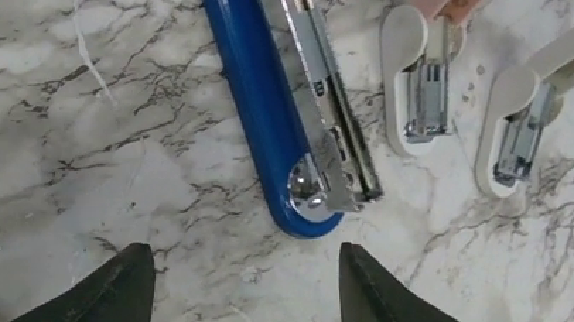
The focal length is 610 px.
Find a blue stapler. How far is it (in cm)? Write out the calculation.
Position in the image: (320, 182)
Endpoints: (218, 47), (322, 14)
Size in the image = sqrt((322 - 218)**2 + (47 - 14)**2) = 109 px
Real size ~ 3.9 cm
Depth = focal length * real size / size in the image = 610 * 3.9 / 109 = 21.8 cm
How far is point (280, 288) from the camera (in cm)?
24.8
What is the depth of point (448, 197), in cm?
30.2
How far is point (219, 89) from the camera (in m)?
0.230
